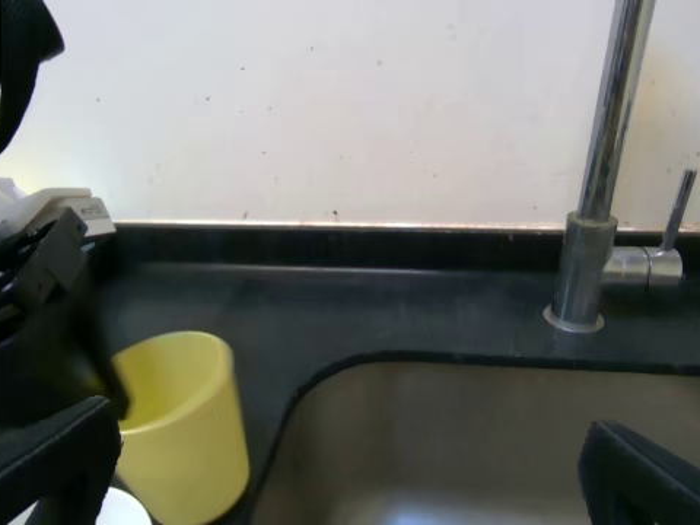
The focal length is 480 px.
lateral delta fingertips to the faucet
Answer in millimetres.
191 right
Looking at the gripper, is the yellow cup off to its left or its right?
left
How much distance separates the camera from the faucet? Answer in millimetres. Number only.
378
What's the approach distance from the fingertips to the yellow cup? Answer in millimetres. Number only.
79
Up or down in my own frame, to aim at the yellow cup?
down
